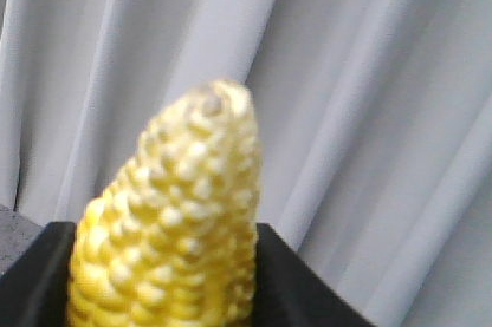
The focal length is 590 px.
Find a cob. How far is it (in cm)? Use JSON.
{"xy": [162, 279], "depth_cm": 8.9}
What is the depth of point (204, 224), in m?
0.089
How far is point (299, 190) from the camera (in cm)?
60.4
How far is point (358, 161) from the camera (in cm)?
61.6
